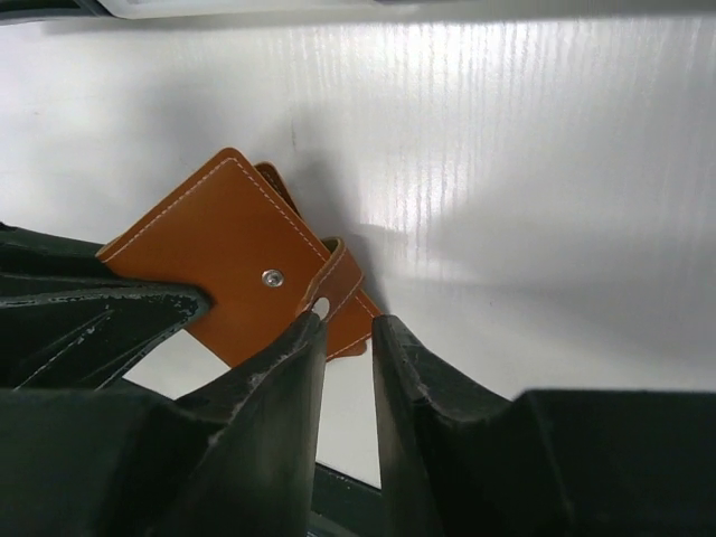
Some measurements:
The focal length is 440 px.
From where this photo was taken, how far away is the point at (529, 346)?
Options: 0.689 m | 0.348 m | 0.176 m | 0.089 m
0.176 m
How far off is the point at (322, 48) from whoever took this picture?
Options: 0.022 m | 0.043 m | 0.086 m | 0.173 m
0.173 m
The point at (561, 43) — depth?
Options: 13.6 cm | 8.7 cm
13.6 cm
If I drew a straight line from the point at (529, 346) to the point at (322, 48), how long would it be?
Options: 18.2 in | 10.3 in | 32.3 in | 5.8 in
5.8 in
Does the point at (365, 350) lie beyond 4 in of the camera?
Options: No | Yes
Yes
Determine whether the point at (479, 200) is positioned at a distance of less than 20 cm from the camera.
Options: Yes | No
Yes
